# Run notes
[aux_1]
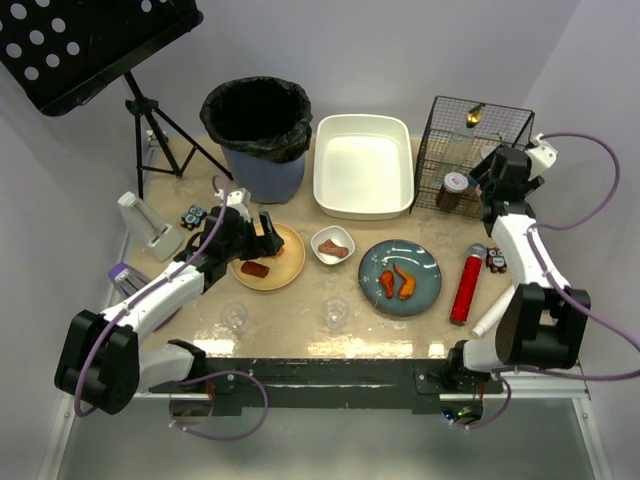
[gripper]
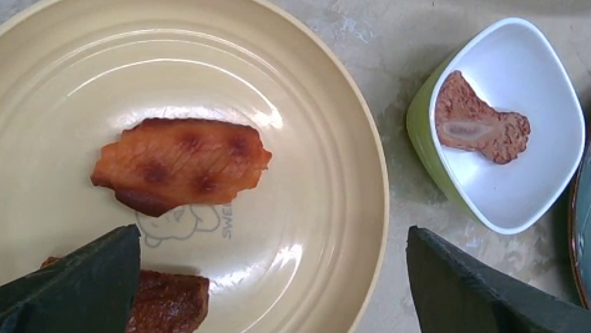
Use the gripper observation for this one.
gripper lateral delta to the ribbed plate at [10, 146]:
11.0 centimetres left.
